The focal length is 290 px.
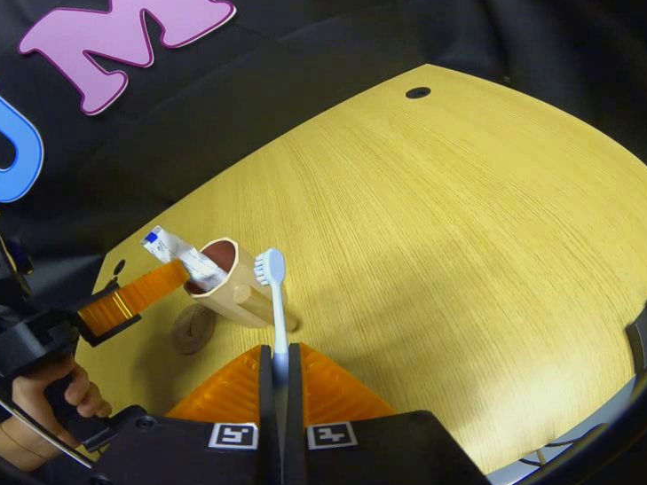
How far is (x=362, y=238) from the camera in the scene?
30.9 centimetres

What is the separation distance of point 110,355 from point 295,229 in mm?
426

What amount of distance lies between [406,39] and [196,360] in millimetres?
774

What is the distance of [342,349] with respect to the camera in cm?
23.7

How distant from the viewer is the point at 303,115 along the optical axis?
0.561 m

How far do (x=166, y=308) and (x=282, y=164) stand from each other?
34.9 cm

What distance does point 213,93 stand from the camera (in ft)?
1.456

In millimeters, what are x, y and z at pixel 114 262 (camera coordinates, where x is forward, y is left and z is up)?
(599, 538, -71)

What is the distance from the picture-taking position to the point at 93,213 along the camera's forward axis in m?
0.532

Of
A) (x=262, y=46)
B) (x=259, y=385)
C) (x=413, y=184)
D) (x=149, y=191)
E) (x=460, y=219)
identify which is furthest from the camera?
(x=149, y=191)

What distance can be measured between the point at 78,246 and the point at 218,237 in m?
0.527

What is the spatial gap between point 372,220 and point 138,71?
491 mm

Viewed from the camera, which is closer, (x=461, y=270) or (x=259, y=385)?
(x=259, y=385)

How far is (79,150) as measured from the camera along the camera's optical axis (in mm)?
397

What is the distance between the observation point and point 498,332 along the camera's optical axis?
0.601 feet

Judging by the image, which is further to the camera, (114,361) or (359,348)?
(114,361)

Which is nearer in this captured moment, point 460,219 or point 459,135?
point 460,219

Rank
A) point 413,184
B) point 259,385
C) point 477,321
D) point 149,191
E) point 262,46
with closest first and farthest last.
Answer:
point 259,385 < point 477,321 < point 413,184 < point 262,46 < point 149,191

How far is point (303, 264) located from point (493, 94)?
437mm

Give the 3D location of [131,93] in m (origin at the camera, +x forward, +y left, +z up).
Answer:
(0.367, 0.342, 0.312)

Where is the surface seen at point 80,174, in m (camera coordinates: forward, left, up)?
(0.438, 0.525, 0.165)

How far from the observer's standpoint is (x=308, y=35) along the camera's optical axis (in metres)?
0.408

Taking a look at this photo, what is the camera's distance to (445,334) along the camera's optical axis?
0.672 ft
